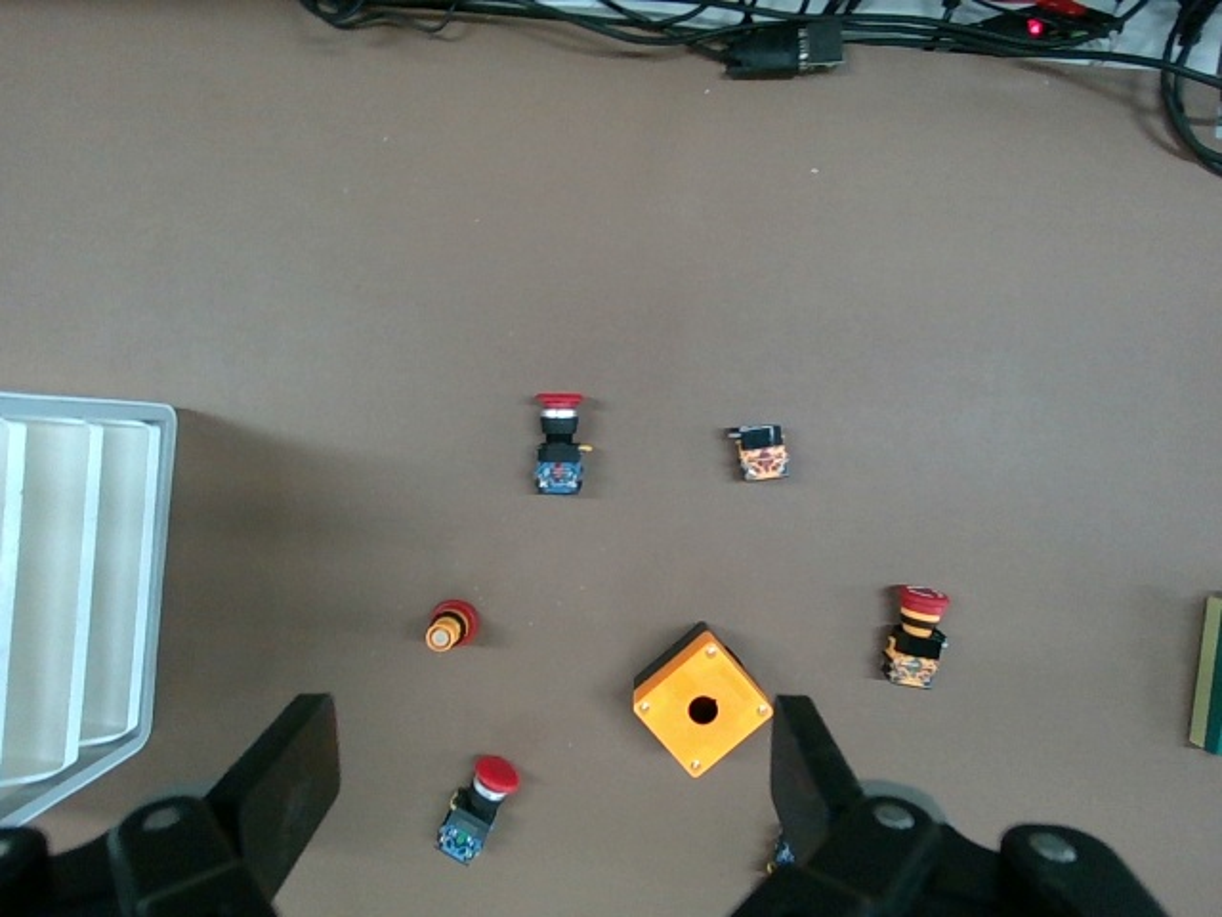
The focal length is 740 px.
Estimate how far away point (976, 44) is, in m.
0.566
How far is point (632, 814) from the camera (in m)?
0.609
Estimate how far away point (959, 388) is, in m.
0.587
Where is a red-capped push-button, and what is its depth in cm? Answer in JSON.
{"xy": [474, 807], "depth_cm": 59.0}
